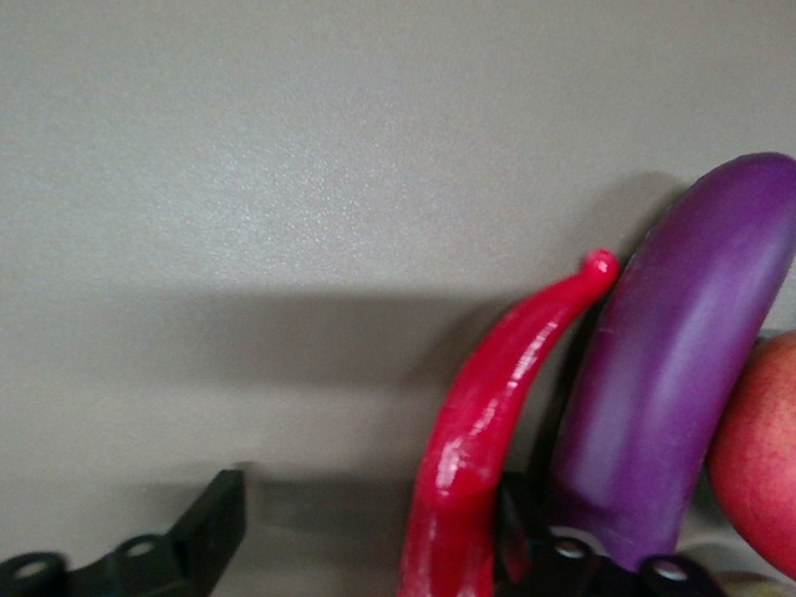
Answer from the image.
<question>Fingertips to the red chili pepper at pixel (449, 547): how far? Reply in plain English.</question>
<answer>Straight-line range from the fingertips to the red chili pepper at pixel (449, 547): 1.6 in.</answer>
<question>left/right + up/down from the gripper axis to the purple eggplant at pixel (689, 304)
Use a full sentence.</question>
<answer>In the wrist camera view, aligning the jaws with the purple eggplant at pixel (689, 304) takes a move of 3.4 in right and 2.6 in up.</answer>
